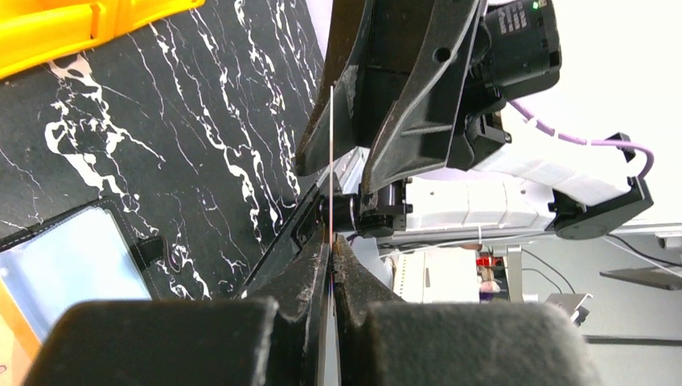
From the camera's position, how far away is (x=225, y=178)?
14.62 inches

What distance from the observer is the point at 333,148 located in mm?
187

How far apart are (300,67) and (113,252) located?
0.434 meters

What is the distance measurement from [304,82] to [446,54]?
1.448ft

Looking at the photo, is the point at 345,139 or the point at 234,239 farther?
the point at 234,239

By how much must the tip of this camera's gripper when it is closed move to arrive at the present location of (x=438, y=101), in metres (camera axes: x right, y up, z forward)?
(0.061, 0.071, 0.046)

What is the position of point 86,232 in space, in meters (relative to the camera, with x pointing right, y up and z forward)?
(-0.162, -0.023, 0.225)

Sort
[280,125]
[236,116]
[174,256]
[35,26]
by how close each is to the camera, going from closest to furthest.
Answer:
[35,26], [174,256], [236,116], [280,125]

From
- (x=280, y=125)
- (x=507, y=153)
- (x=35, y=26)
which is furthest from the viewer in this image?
(x=280, y=125)

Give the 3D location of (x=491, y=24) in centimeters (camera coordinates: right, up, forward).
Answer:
(11.2, 12.2, 24.5)

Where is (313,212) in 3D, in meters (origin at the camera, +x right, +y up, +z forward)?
(-0.034, -0.026, 0.551)

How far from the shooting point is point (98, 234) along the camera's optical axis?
23.2 cm

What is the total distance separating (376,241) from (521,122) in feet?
1.828

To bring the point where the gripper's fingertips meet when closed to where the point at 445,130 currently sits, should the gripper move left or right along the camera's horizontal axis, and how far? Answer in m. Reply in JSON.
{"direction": "right", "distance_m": 0.067}

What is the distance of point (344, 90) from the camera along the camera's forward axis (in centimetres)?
18.9

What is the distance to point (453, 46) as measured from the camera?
0.173 m

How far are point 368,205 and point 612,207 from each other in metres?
0.295

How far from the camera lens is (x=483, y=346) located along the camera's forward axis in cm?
3.1

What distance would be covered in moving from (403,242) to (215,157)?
588 mm

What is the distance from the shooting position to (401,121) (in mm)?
166

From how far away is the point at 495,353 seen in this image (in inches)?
1.19

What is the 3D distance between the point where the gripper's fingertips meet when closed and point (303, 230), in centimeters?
37.3

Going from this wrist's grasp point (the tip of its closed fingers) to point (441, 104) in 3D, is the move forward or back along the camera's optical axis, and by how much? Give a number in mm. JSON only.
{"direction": "forward", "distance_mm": 46}

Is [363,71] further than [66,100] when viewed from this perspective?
No

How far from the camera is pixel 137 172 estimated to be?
27.4 cm

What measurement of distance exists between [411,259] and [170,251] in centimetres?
82.4

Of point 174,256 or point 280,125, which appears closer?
point 174,256
